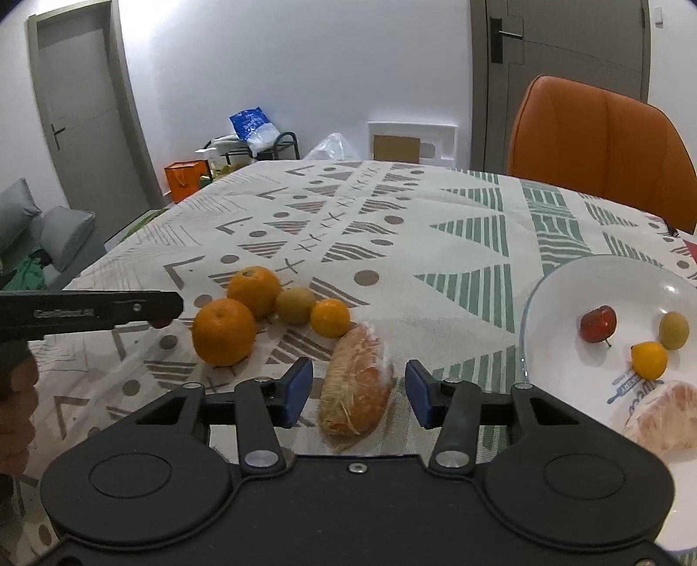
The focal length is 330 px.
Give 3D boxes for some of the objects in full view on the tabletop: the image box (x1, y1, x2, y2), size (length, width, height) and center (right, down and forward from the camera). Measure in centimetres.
- orange fruit: [192, 298, 257, 367], [4.1, 2.9, 3.2], [-7.8, 3.4, 19.5] cm
- orange fruit: [310, 299, 350, 338], [2.4, 1.7, 1.9], [-1.1, 2.5, 20.6] cm

